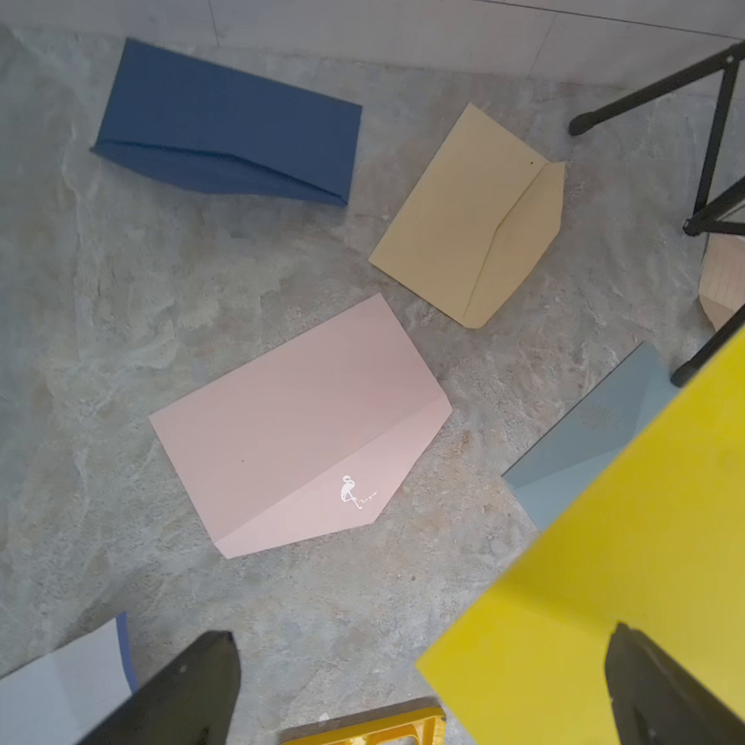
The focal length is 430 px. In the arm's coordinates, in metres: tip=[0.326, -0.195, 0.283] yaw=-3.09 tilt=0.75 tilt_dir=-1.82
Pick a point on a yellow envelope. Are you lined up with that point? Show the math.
Yellow envelope: pixel (469, 235)
Where the gripper would land if lowered vertically: (338, 551)
Error right in the image ~ 0.119 m
Error up in the image ~ 0.283 m
Image right, in the arm's axes = (cos(yaw), sin(yaw)) = (cos(-3.09), sin(-3.09)) = (-0.999, -0.052)
Image up, in the arm's axes = (-sin(yaw), cos(yaw)) = (0.052, -0.999)
Move = error right * image right + error up * image up = 0.119 * (-0.999, -0.052) + 0.283 * (0.052, -0.999) = (-0.104, -0.289) m
Goal = tip + move = (0.326, -0.195) + (-0.104, -0.289) = (0.222, -0.484) m
Length of the move = sqrt((-0.104)**2 + (-0.289)**2) = 0.307 m
Lined up (within 0.02 m)? 0.307 >= 0.02, so no
